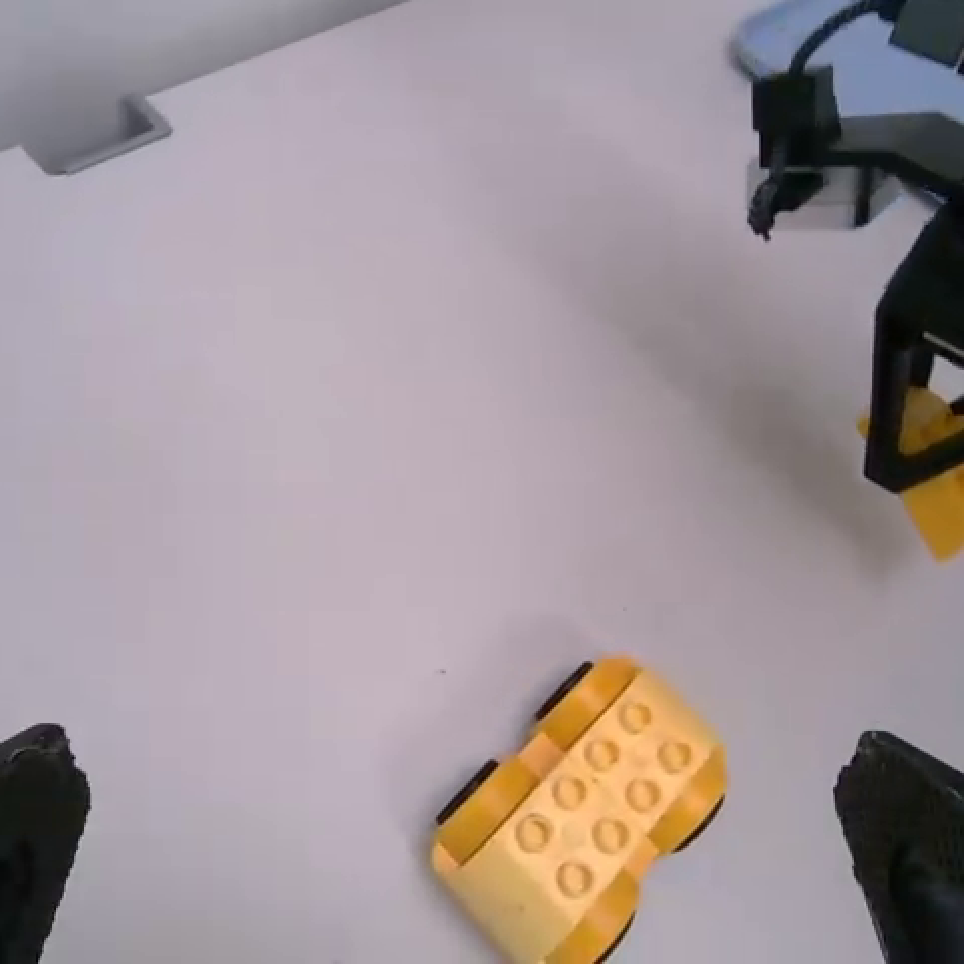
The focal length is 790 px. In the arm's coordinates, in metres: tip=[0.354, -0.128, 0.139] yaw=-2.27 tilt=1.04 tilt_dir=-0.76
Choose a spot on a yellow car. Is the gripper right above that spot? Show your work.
Yellow car: pixel (547, 842)
Spot straight below the gripper: (396, 907)
Offset right in the picture ≈ 0.039 m
Offset up in the picture ≈ 0.013 m
Picture right, in the arm's axes = (cos(yaw), sin(yaw)) = (cos(-2.27), sin(-2.27)) = (-0.644, -0.765)
Picture up, in the arm's axes = (-sin(yaw), cos(yaw)) = (0.765, -0.644)
Move = offset right * picture right + offset up * picture up = 0.039 * (-0.644, -0.765) + 0.013 * (0.765, -0.644) = (-0.015, -0.038) m
Target = tip + move = (0.354, -0.128) + (-0.015, -0.038) = (0.339, -0.166) m
Length of the move = sqrt((-0.015)^2 + (-0.038)^2) = 0.041 m
Lined up (within 0.02 m)? 0.041 >= 0.02, so no
